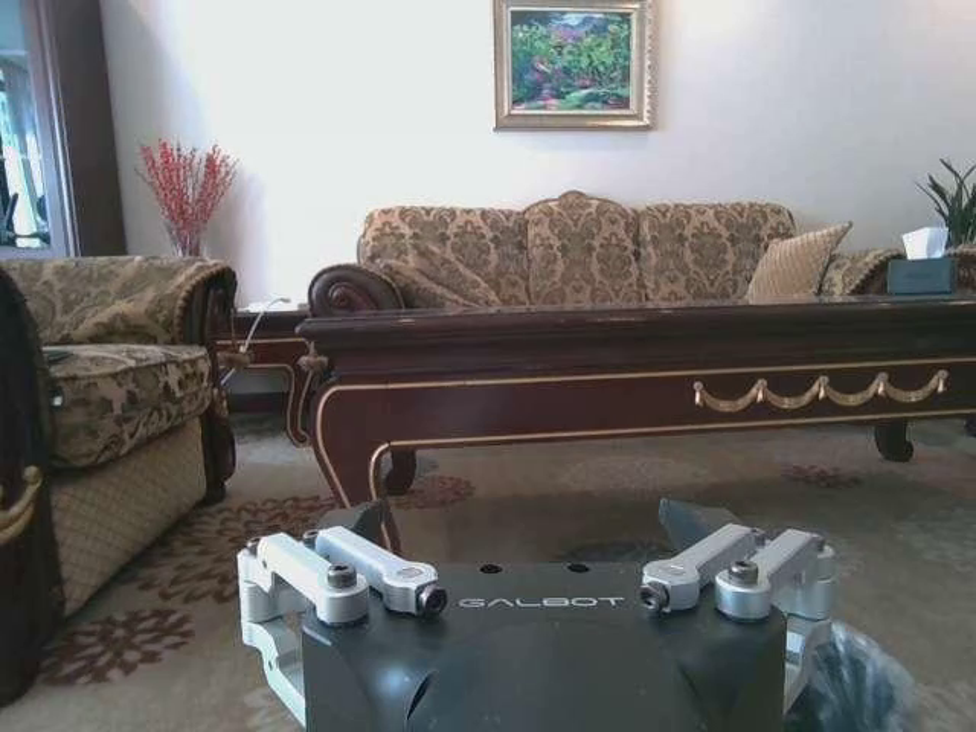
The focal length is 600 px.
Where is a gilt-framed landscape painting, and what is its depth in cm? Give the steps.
Location: (575, 64)
Edges: (494, 65), (654, 65)
Span in the image = 654 - 494 = 160 px
Real span ≈ 80.7 cm
Distance from the camera = focal length · real span / span in the image = 600 · 80.7 / 160 = 302.6 cm
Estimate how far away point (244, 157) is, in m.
2.896
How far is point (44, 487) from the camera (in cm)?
89.4
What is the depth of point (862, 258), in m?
2.288
